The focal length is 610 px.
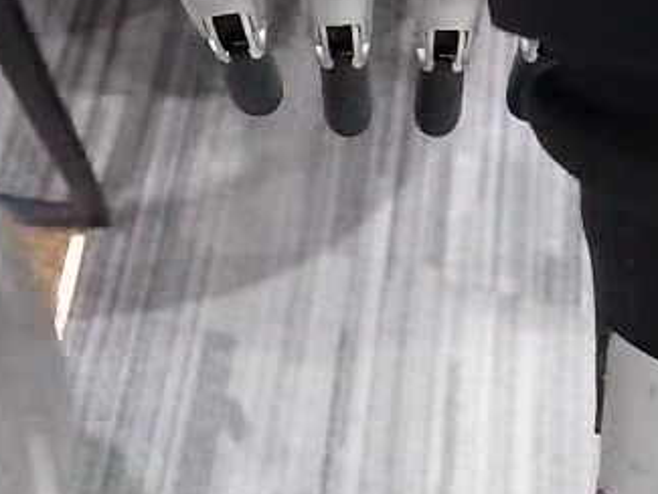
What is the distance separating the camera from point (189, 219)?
0.639m

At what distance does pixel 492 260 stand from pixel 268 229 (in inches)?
9.91

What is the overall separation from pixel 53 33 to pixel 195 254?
0.271m

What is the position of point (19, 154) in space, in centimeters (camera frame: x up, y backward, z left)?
(8.6, -63.3, 29.0)

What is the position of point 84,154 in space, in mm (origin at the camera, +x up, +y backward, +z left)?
(68, -496, 182)

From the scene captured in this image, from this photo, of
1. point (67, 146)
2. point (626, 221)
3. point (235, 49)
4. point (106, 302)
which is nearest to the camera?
point (626, 221)

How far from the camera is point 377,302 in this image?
2.108ft

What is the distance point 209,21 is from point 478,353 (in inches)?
21.77

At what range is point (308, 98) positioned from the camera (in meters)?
0.703

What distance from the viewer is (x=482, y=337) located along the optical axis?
64.8 cm

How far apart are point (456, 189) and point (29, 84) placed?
44.3 cm

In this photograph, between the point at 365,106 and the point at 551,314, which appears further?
the point at 551,314

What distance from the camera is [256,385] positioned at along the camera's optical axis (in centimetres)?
59.9

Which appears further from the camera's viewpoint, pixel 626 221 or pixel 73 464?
pixel 73 464

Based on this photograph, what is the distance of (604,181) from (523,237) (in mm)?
659

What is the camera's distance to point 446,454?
605 millimetres

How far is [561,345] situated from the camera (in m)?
0.660

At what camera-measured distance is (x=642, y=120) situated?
0.192ft

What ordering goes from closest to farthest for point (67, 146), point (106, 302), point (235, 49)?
1. point (235, 49)
2. point (67, 146)
3. point (106, 302)

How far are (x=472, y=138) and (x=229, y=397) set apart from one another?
0.402 m

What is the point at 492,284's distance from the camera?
67.0 cm

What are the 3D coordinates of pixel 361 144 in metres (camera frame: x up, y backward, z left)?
(0.114, -0.696, -0.038)

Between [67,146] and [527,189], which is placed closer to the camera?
[67,146]
